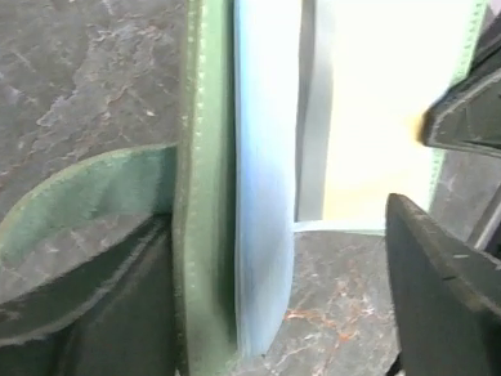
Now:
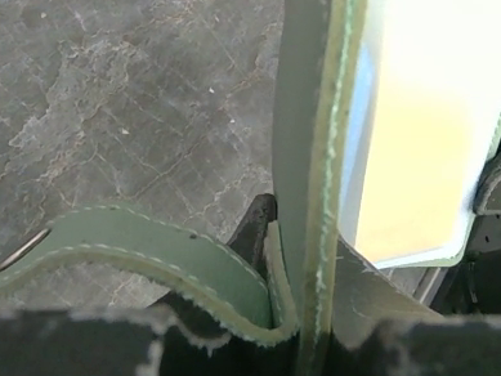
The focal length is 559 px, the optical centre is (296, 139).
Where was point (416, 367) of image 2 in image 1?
on the gripper
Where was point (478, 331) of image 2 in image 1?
on the gripper
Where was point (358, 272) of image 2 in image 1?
on the gripper
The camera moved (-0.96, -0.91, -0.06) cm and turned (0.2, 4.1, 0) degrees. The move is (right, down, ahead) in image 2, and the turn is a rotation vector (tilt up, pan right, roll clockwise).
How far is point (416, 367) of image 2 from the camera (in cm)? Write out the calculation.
Match in image 1: it moves with the camera, so can't triangulate
Depth ≈ 3.2 cm
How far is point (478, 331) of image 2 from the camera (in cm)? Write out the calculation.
Match in image 1: it moves with the camera, so can't triangulate
Depth ≈ 3.4 cm
